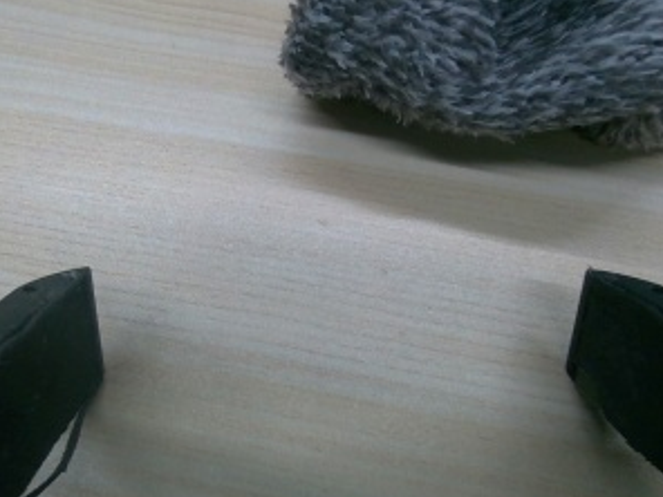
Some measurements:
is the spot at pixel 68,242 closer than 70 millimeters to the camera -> No.
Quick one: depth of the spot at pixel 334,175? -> 12.3 centimeters.
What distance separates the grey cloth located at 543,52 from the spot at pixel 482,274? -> 5.0 centimeters.
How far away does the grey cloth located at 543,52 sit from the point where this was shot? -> 11.0 centimeters.
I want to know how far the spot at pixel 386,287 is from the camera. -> 11.0 centimeters.
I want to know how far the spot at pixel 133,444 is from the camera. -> 9.0 centimeters.
